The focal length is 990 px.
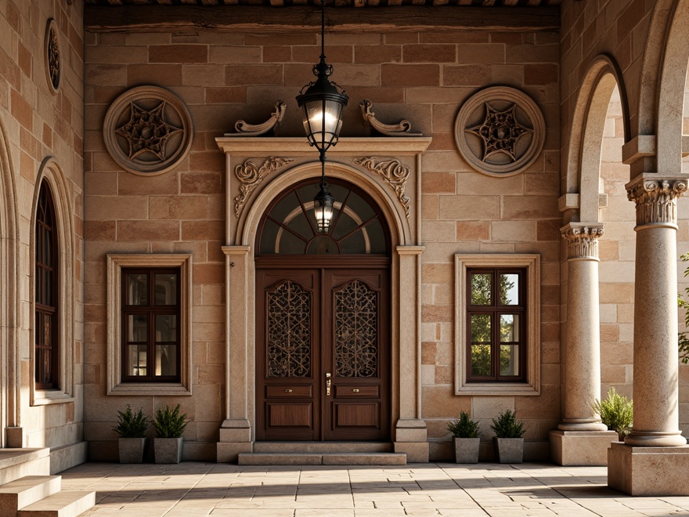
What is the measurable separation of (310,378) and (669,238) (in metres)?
4.96

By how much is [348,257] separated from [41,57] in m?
4.36

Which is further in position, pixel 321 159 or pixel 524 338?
pixel 524 338

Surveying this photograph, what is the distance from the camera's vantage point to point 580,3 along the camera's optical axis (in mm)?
11452

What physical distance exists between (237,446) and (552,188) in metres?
4.99

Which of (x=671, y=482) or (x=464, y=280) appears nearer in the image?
(x=671, y=482)

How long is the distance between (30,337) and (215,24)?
4.57 metres

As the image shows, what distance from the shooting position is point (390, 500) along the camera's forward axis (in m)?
8.64

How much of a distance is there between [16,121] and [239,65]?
12.1 ft

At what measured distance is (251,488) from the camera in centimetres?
943

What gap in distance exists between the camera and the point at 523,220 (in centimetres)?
1237

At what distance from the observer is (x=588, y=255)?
11.8 metres

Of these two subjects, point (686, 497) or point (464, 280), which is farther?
point (464, 280)

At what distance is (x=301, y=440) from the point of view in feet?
40.1

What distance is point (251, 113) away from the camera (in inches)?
485

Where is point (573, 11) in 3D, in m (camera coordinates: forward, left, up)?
(11.73, -2.69, 2.91)

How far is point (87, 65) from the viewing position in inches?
485

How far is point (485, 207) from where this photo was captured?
12355mm

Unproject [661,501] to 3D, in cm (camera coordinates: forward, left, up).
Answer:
(853, -270, -207)

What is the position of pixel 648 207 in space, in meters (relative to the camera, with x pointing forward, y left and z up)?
(8.97, -2.73, 0.46)

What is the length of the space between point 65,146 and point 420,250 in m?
4.37
